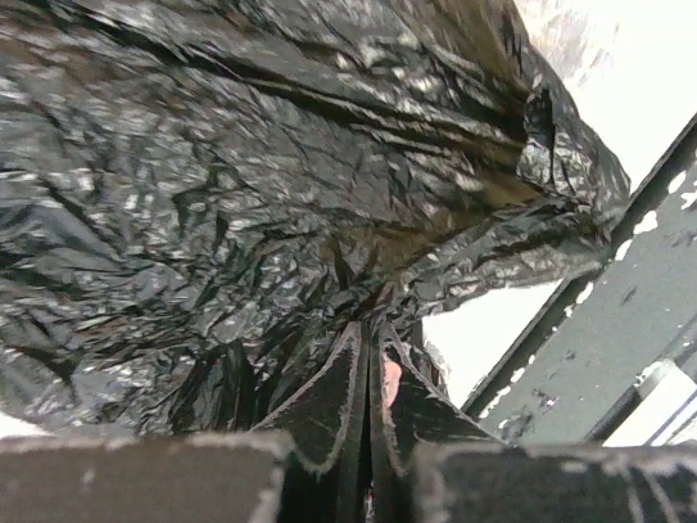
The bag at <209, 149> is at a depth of 15 centimetres.
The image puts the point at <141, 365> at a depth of 17 centimetres.
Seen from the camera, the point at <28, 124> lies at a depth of 14 centimetres.
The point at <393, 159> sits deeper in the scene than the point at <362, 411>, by 7 centimetres.
